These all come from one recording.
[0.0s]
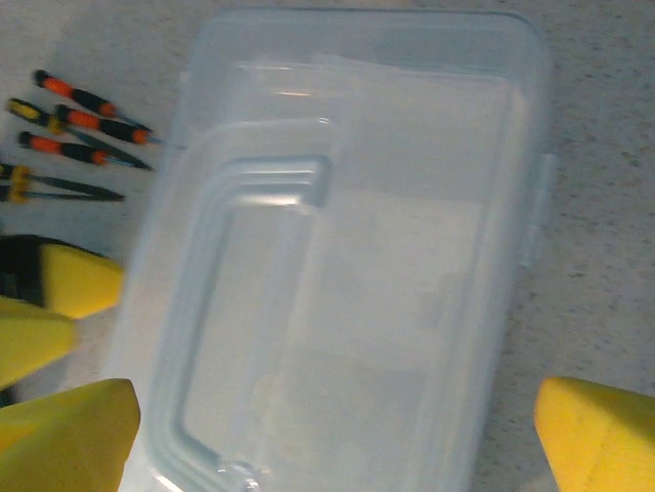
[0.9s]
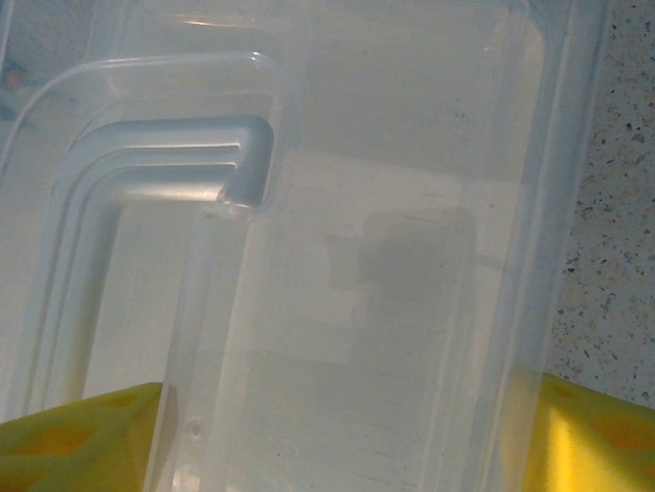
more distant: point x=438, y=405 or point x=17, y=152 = Point x=17, y=152.
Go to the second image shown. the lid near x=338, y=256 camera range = 8.1 inches.
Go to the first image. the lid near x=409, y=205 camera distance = 10.0 inches.
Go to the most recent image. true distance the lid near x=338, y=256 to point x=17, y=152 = 8.1 inches.
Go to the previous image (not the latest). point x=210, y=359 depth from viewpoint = 11.0 inches.
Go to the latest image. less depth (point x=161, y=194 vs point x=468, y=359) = Point x=468, y=359.
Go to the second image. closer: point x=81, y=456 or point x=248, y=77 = Point x=81, y=456.
